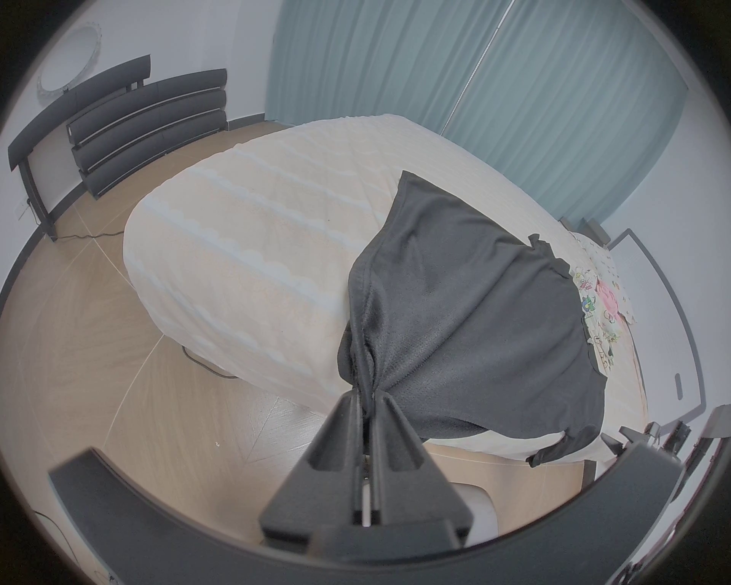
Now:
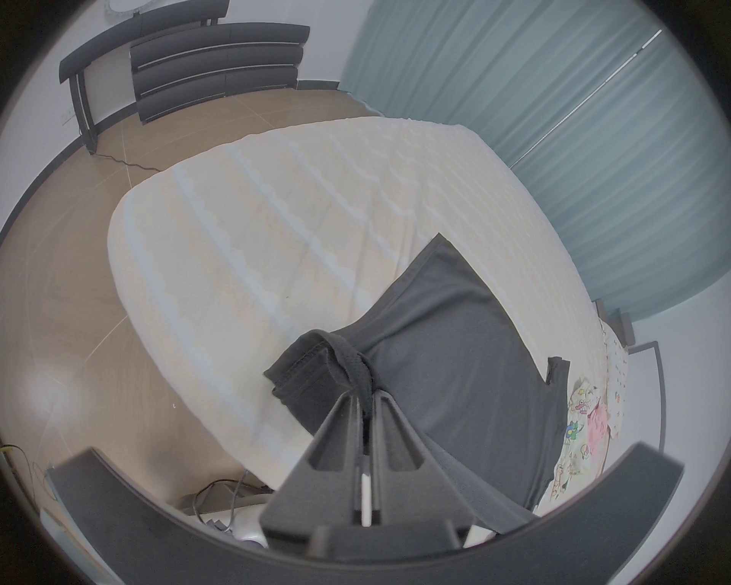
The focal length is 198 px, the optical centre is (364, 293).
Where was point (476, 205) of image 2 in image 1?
[424, 159]
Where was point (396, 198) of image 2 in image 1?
[365, 159]
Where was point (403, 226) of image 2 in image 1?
[378, 173]
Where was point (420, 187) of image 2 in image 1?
[378, 152]
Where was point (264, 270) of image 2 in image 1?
[296, 204]
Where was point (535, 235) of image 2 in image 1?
[480, 174]
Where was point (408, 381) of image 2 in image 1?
[434, 253]
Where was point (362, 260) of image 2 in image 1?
[362, 193]
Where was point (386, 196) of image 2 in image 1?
[357, 159]
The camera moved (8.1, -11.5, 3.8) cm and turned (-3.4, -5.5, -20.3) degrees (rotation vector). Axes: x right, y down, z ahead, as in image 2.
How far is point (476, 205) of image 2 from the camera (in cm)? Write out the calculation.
Match in image 1: (424, 159)
Lens distortion: too large to triangulate
Depth by eye ≈ 41.5 cm
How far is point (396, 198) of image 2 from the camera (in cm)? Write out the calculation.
Match in image 1: (365, 159)
Lens distortion: too large to triangulate
Depth by eye ≈ 29.4 cm
